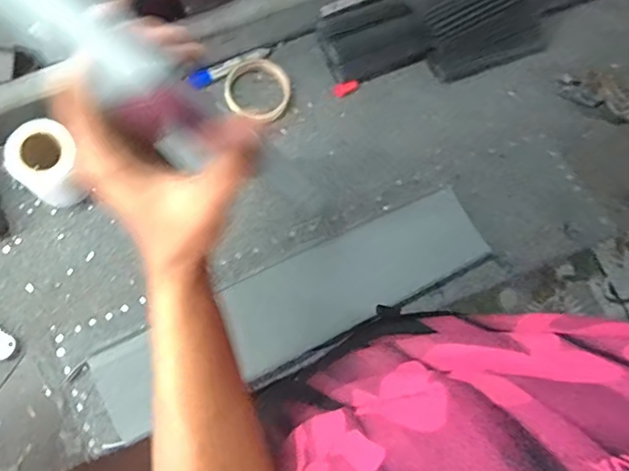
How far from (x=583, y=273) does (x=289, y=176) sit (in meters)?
1.302

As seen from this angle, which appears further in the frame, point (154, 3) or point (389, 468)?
point (154, 3)

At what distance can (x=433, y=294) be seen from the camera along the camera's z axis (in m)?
0.731

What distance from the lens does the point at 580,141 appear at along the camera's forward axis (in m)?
0.805

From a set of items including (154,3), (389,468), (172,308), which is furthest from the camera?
(154,3)

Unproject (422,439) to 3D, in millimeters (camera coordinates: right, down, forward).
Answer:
(50, 100, 283)

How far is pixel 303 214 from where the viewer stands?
2.341 feet

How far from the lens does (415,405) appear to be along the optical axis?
0.316m

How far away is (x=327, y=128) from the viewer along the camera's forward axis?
74.6 centimetres

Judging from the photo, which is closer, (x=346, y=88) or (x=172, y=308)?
(x=172, y=308)

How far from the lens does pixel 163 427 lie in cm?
36.8

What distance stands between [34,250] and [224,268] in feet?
0.801

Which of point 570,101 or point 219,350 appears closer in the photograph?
point 219,350

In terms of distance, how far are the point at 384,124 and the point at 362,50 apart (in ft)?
0.346

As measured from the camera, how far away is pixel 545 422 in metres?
0.282

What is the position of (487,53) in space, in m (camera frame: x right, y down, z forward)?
(0.230, -0.253, 0.802)

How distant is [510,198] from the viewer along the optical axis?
2.514 feet

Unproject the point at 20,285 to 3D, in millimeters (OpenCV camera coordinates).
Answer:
(-366, 62, 623)

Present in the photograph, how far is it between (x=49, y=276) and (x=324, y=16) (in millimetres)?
496

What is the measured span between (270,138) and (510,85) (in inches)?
13.30

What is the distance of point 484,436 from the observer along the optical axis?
0.274m

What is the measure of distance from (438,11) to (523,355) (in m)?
0.551

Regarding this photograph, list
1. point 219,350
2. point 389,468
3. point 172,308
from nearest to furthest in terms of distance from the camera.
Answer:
point 389,468
point 172,308
point 219,350
